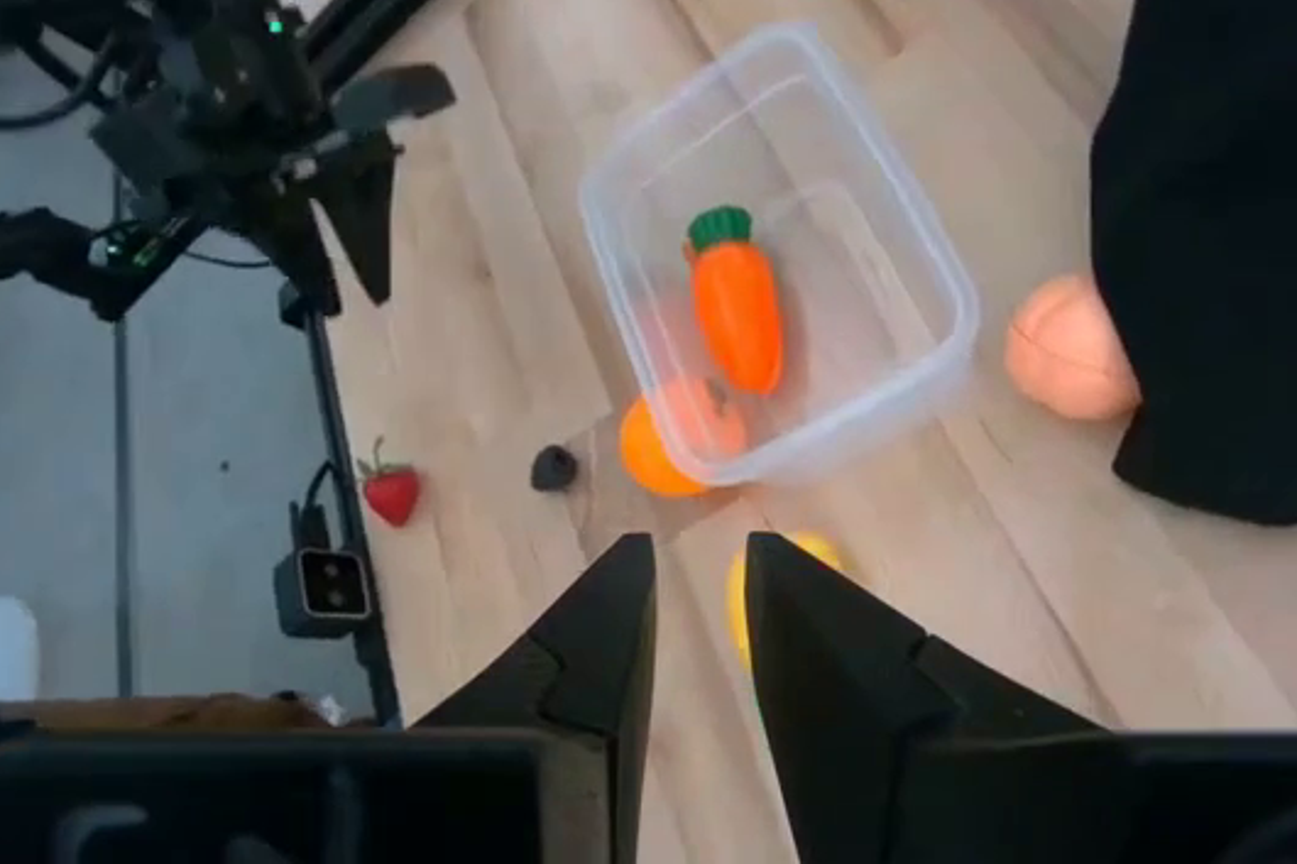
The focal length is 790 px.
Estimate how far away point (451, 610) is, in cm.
45.3
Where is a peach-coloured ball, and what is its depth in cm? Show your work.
Pixel: (1068, 363)
Opposite edges: (1037, 291), (1091, 420)
Apparent span = √((1091 - 1037)² + (420 - 291)²) = 140 px
Physical span ≈ 5.0 cm
Distance from the camera = focal length × physical span / apparent span = 790 × 5.0 / 140 = 28.2 cm
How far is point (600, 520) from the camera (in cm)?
41.4
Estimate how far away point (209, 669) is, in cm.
197.8
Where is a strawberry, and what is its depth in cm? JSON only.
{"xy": [392, 483], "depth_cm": 47.9}
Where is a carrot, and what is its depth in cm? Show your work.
Pixel: (735, 314)
Opposite edges: (720, 206), (750, 390)
Apparent span = √((750 - 720)² + (390 - 206)²) = 186 px
Physical span ≈ 8.8 cm
Distance from the camera = focal length × physical span / apparent span = 790 × 8.8 / 186 = 37.4 cm
